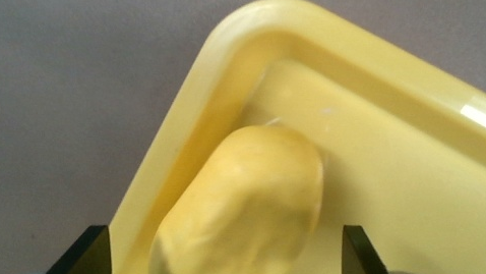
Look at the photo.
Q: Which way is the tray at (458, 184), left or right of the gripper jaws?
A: Right.
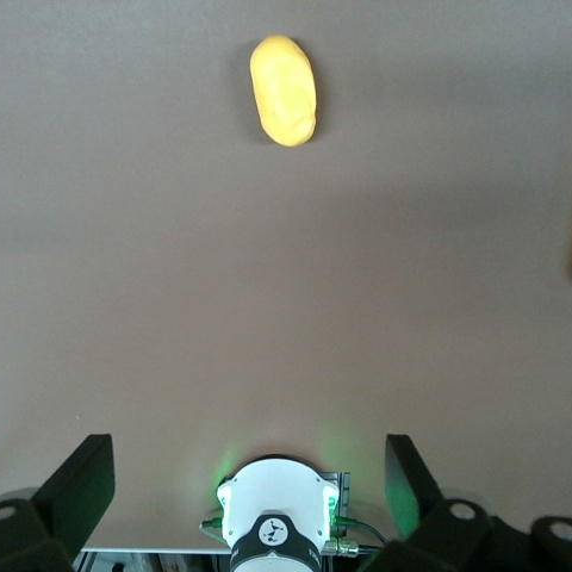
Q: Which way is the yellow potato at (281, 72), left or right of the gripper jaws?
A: Right.
